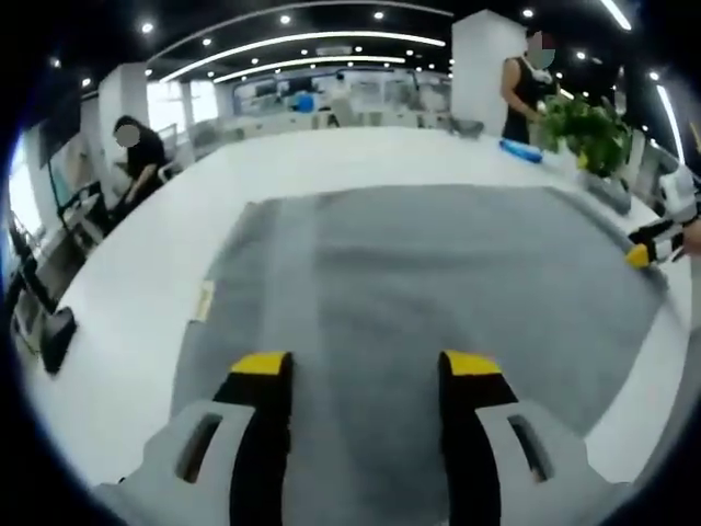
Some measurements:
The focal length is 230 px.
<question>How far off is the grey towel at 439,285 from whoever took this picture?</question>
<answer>18.3 cm</answer>
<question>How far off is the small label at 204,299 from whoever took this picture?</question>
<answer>17.4 cm</answer>
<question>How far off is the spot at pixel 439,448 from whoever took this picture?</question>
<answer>8.7 cm</answer>
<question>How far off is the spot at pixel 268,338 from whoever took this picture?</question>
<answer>14.5 cm</answer>
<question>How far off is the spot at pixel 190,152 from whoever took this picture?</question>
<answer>169.6 cm</answer>
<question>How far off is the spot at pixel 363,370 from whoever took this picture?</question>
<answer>12.9 cm</answer>
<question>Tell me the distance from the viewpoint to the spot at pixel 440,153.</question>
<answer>52.1 cm</answer>
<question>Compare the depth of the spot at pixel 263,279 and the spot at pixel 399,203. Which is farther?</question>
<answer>the spot at pixel 399,203</answer>
